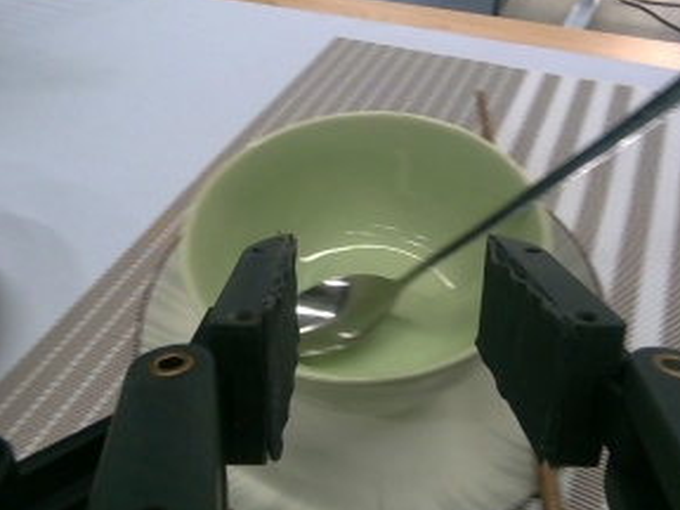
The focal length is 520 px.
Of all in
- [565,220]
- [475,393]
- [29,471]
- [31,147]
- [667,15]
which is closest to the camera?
[29,471]

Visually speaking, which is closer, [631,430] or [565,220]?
[631,430]

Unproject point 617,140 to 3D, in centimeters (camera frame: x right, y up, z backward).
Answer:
(8.6, 3.5, -15.6)

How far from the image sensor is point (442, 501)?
0.169 metres

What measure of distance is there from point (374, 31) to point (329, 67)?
0.202 feet

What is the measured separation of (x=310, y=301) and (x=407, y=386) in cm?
7.5

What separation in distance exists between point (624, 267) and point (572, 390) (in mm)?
195

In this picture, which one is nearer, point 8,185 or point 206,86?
point 8,185

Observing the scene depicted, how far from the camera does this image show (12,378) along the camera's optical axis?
22.9 cm

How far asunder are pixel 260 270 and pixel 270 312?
13mm

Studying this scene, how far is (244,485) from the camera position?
171 mm

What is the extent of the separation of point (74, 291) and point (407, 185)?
0.174m

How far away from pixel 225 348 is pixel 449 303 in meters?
0.152

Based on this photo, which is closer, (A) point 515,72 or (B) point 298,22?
(A) point 515,72

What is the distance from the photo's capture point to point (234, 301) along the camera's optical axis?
0.081 m

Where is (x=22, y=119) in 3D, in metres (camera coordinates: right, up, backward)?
(-0.228, 0.098, -0.367)

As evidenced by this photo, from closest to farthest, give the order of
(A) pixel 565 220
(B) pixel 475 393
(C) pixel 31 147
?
1. (B) pixel 475 393
2. (A) pixel 565 220
3. (C) pixel 31 147

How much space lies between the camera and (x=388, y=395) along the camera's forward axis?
14.4 centimetres

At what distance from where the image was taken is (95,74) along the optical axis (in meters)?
0.400

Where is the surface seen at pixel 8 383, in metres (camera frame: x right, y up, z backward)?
(-0.146, -0.057, -0.227)

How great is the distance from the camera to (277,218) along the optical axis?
0.710ft

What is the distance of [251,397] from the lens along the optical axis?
0.077m

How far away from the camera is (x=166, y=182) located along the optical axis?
0.307 meters
